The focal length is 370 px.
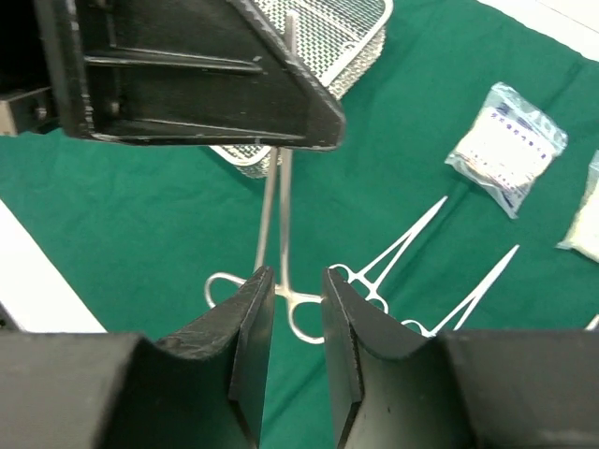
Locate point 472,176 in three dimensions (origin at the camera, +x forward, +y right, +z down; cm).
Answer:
(37.3, 17.7, -4.8)

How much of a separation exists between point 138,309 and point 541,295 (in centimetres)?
43.4

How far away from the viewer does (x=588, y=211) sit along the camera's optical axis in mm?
359

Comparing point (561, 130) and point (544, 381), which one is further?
point (561, 130)

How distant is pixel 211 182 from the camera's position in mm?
449

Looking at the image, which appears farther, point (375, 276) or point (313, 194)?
point (313, 194)

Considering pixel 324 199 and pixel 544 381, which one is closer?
pixel 544 381

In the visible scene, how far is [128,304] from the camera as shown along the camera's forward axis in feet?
1.416

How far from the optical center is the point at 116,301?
1.428 ft

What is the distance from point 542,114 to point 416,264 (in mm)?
206

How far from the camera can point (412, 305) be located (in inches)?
14.90

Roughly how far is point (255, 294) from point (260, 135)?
5.4cm

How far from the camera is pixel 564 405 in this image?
29 millimetres

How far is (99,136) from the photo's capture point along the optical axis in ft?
0.365

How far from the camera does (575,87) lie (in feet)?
1.313

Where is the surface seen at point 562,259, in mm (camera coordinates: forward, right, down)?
(364, 264, 36)

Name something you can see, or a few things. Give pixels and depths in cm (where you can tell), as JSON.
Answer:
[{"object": "wire-mesh tray", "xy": [346, 37]}, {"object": "steel clamp", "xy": [284, 215], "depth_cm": 41.9}]

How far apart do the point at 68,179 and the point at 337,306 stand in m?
0.505
